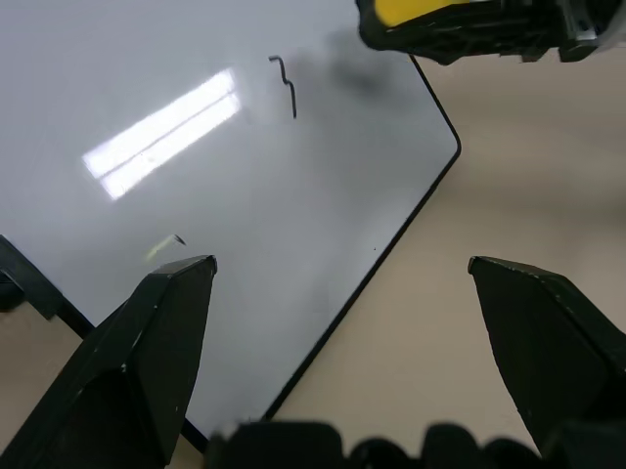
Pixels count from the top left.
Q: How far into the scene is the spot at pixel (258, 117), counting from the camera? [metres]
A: Approximately 0.187 m.
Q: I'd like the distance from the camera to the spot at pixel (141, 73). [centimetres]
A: Depth: 15.7 cm.
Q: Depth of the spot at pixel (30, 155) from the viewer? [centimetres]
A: It's 13.1 cm away.
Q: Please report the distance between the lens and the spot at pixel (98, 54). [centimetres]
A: Maybe 14.8 cm.
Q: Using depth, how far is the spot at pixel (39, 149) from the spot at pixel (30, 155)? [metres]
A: Best guess: 0.004 m.
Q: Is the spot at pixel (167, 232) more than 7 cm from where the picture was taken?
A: Yes.
